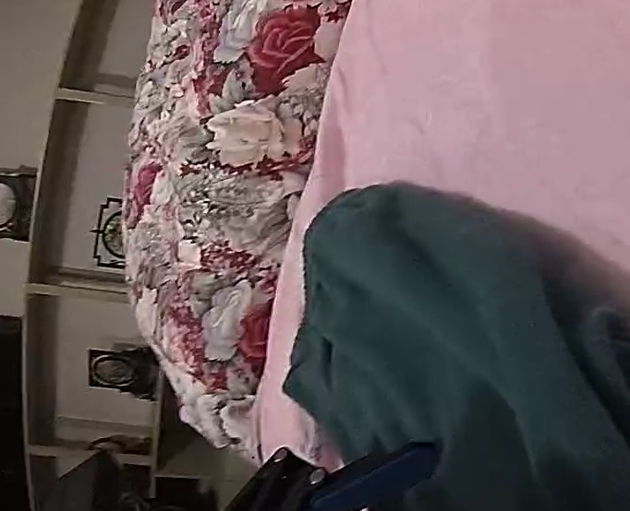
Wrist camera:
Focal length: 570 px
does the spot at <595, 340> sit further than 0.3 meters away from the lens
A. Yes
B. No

B. No

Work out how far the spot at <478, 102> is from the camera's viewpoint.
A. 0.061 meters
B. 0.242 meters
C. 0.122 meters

B. 0.242 meters

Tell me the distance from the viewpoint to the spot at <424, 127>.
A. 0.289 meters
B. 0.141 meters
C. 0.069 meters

A. 0.289 meters

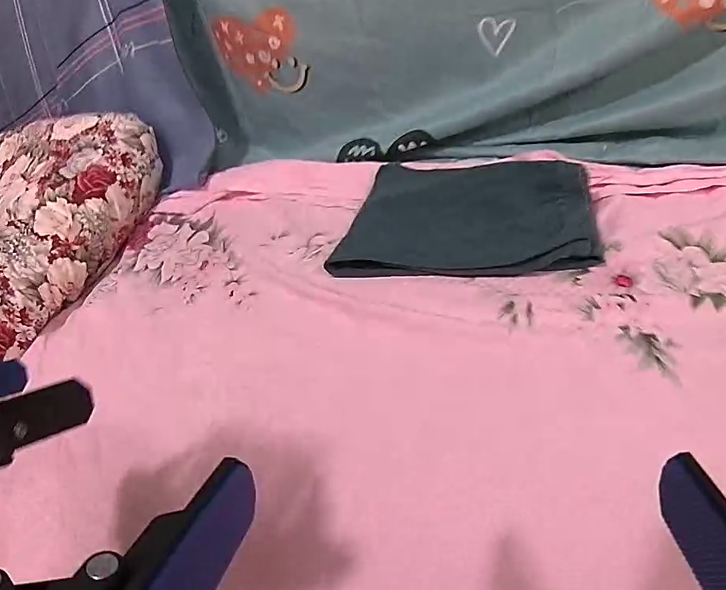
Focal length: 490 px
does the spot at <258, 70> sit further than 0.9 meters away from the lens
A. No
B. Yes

A. No

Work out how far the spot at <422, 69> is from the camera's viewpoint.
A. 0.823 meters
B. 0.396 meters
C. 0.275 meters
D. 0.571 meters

D. 0.571 meters

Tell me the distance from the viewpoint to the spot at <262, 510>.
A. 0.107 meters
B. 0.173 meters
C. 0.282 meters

C. 0.282 meters

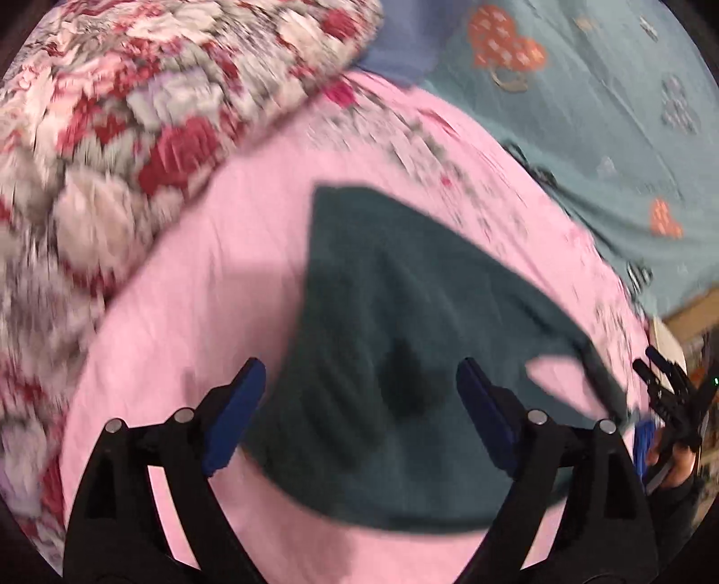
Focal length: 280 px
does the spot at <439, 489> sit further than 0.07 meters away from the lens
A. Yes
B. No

A. Yes

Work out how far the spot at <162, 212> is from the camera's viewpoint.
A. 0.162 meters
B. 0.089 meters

A. 0.162 meters

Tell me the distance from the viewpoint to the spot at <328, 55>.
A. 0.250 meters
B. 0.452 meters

A. 0.250 meters

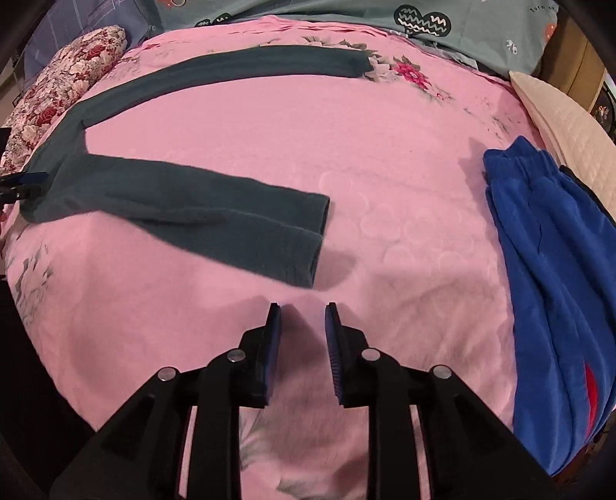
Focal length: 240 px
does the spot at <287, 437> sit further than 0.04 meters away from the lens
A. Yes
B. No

A. Yes

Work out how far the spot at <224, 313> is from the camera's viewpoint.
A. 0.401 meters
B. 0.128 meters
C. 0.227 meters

B. 0.128 meters

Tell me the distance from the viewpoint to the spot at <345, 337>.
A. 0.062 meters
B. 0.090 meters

B. 0.090 meters

